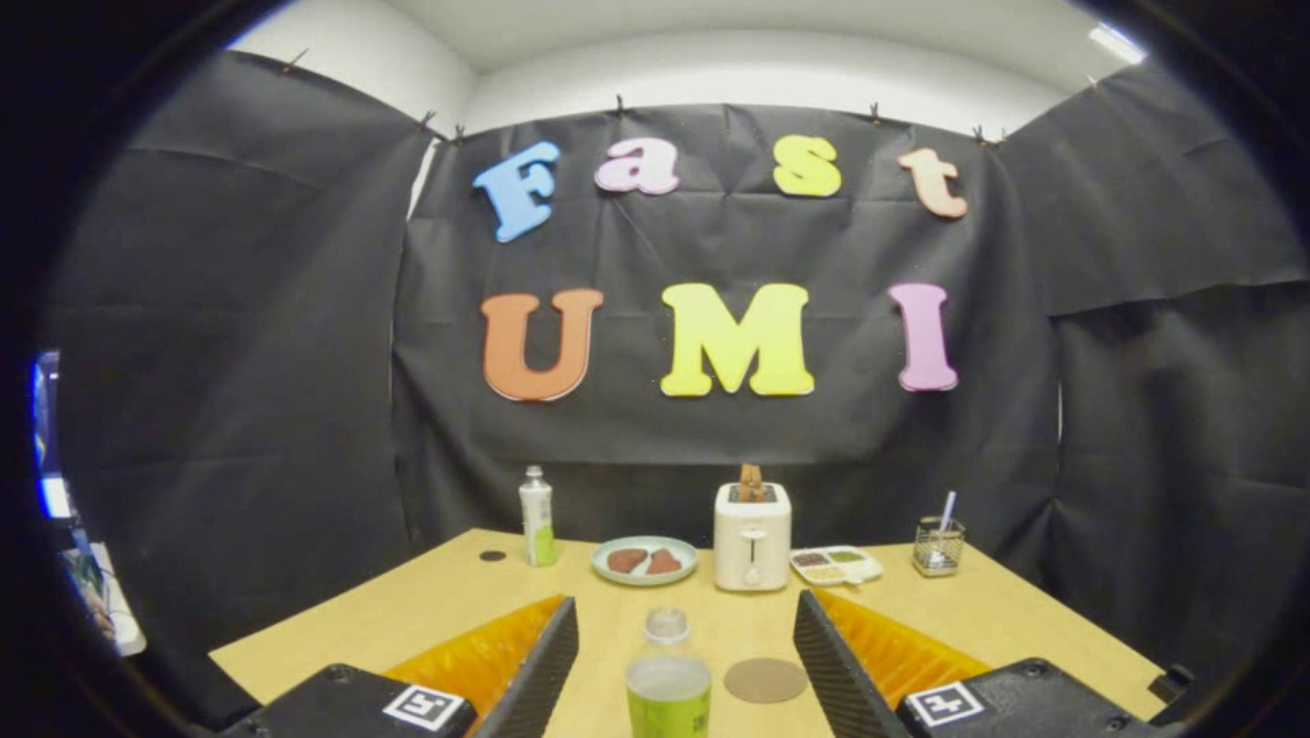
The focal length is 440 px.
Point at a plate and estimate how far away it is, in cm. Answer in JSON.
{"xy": [649, 545], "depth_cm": 85.2}
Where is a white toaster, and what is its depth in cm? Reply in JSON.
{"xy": [752, 524], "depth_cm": 66.7}
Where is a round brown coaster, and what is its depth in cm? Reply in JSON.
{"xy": [765, 681], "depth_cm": 40.3}
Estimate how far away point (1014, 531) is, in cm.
88.0
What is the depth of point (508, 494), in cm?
96.5
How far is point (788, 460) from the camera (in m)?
0.936
